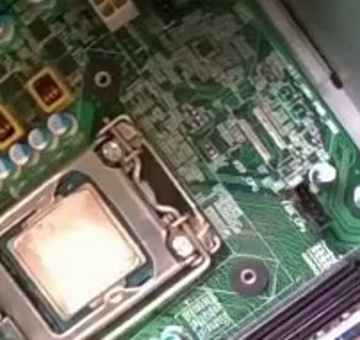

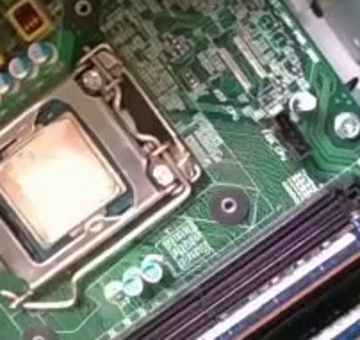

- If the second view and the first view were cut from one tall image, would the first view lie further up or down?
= up
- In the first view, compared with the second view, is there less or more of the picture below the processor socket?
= less
